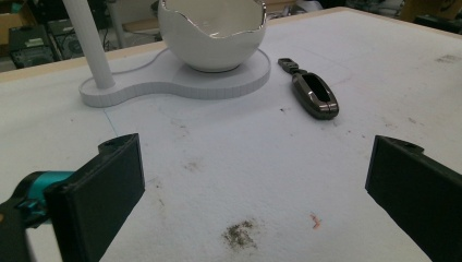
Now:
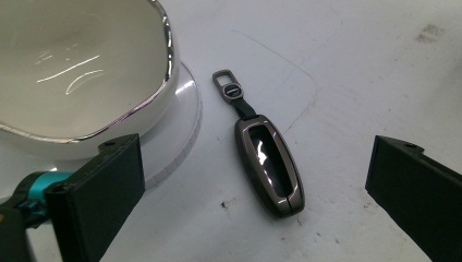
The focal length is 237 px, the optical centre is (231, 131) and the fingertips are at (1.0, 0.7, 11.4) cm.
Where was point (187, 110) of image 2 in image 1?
[261, 68]
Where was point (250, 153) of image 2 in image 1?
[302, 84]
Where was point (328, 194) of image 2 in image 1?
[357, 116]
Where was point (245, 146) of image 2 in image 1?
[299, 82]
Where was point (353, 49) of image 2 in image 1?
[382, 60]
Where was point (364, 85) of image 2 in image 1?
[389, 76]
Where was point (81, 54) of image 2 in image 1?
[210, 29]
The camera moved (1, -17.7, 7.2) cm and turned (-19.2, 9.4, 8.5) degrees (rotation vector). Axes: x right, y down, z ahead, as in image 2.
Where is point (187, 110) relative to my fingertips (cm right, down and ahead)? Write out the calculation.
In image 1: (261, 68)
Lens distortion: small
Corrected for the turn = (261, 68) rotated by (19.2, -9.4, -8.5) degrees = (206, -30)
Shift in y = -30 - 110 = -140 px
Pixels from centre = -30 - 131 = -161 px
Depth = (focal length * move down - pixels from centre * move ahead) / shift = (237 * (-17.7) - (-161) * 7.2) / (-140) = (-4194.9 - (-1159.2)) / (-140) = -3035.7 / (-140) = 21.7 cm
Right of the camera = (x - centre x) * depth / focal length = (187 - 231) * 21.7 / 237 = -4.0 cm
Down from the camera = (y - centre y) * depth / focal length = (110 - 131) * 21.7 / 237 = -1.9 cm
From the fingertips = (right, down, depth) - fingertips = (-4.0, -1.9, 21.7) - (1.0, 0.7, 11.4) = (-5.0, -2.6, 10.3) cm
Would the fingertips close on that exact spot? no
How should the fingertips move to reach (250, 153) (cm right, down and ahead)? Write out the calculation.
In image 1: (302, 84)
Lens distortion: small
Corrected for the turn = (302, 84) rotated by (19.2, -9.4, -8.5) degrees = (253, -13)
Shift in y = -13 - 153 = -166 px
Pixels from centre = -13 - 131 = -144 px
Depth = (focal length * move down - pixels from centre * move ahead) / shift = (237 * (-17.7) - (-144) * 7.2) / (-166) = (-4194.9 - (-1036.8)) / (-166) = -3158.1 / (-166) = 19.0 cm
Right of the camera = (x - centre x) * depth / focal length = (250 - 231) * 19.0 / 237 = 1.5 cm
Down from the camera = (y - centre y) * depth / focal length = (153 - 131) * 19.0 / 237 = 1.8 cm
From the fingertips = (right, down, depth) - fingertips = (1.5, 1.8, 19.0) - (1.0, 0.7, 11.4) = (0.5, 1.1, 7.6) cm
Would the fingertips close on that exact spot? no
